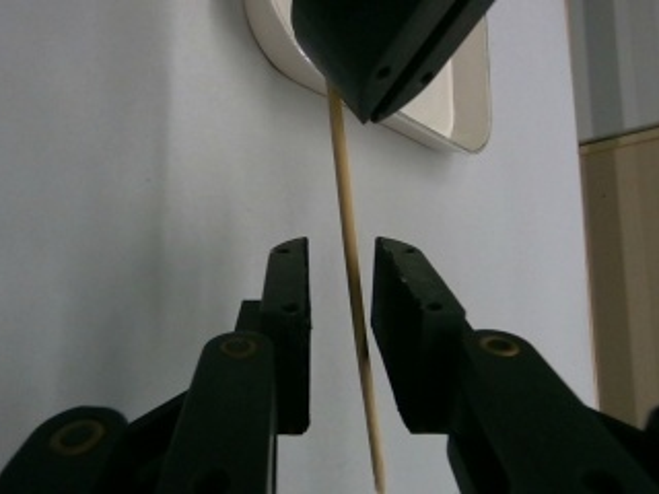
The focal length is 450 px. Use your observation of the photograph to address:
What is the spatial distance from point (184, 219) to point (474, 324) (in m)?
0.17

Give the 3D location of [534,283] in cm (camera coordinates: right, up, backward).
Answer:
(13.7, -2.4, -30.8)

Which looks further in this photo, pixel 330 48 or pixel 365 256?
pixel 365 256

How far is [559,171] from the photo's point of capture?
14.63 inches

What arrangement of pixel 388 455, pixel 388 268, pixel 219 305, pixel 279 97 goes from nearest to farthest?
1. pixel 388 268
2. pixel 219 305
3. pixel 279 97
4. pixel 388 455

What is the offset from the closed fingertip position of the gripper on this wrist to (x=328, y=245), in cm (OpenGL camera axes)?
(-0.3, 0.7, -4.8)

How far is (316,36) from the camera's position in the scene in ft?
0.23

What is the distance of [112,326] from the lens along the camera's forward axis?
0.334 ft

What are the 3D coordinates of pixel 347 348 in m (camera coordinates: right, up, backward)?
(0.006, -0.037, -0.163)

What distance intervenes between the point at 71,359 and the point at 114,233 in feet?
0.10

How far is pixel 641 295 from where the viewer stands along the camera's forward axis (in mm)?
1113

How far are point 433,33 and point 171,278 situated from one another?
8.3cm

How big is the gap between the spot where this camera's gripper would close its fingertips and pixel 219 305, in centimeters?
3.7

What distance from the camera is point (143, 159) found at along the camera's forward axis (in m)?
0.11

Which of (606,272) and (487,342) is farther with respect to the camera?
(606,272)

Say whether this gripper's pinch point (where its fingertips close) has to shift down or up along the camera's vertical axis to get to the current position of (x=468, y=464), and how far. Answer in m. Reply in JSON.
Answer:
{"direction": "down", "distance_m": 0.024}

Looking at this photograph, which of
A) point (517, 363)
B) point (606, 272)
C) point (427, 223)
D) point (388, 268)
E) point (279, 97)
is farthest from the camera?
point (606, 272)

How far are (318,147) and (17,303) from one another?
0.11m

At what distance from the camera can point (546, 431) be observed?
5.3cm

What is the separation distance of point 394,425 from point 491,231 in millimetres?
135

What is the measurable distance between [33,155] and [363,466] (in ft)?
0.47

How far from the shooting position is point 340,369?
0.522 feet

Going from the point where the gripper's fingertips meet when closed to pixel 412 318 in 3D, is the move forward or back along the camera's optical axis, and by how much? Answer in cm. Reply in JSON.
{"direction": "back", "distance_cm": 3.8}

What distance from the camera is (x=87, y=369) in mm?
97

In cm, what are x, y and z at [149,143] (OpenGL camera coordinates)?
(-4.7, 2.7, -11.4)

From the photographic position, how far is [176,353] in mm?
113
